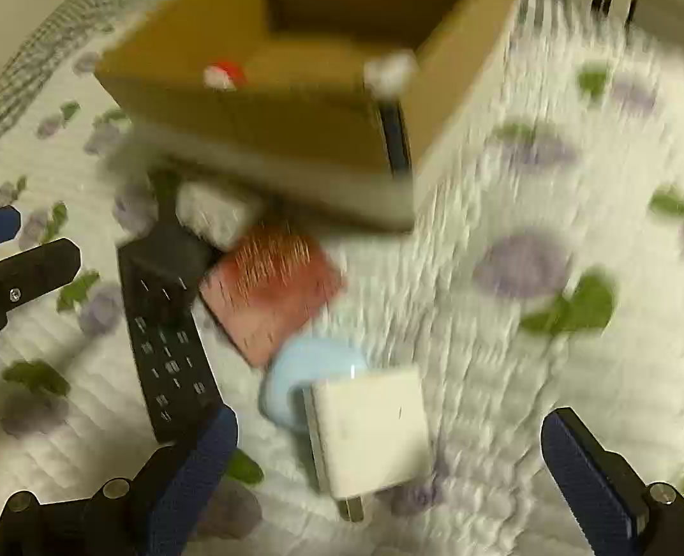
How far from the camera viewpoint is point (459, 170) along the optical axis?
0.228 m

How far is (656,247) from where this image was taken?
149 millimetres

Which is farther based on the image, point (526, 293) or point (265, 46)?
point (265, 46)

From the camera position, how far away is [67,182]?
0.295 metres

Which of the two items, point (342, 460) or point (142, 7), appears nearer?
point (342, 460)

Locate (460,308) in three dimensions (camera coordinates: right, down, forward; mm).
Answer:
(54, 14, 175)

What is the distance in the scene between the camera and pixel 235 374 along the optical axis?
20.4 cm

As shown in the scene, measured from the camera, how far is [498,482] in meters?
0.142

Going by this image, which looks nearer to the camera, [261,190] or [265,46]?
[261,190]

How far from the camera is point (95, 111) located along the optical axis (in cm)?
34.0

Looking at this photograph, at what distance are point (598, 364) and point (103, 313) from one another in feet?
0.926

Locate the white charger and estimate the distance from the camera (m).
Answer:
(369, 430), 0.148 m

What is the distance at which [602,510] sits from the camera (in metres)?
0.060

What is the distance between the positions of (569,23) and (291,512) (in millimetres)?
475

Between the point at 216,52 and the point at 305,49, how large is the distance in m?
0.077

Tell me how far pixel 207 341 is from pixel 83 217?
0.557 feet

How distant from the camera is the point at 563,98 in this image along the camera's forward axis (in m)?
0.230

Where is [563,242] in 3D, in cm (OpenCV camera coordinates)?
(10.4, -1.8, 16.5)
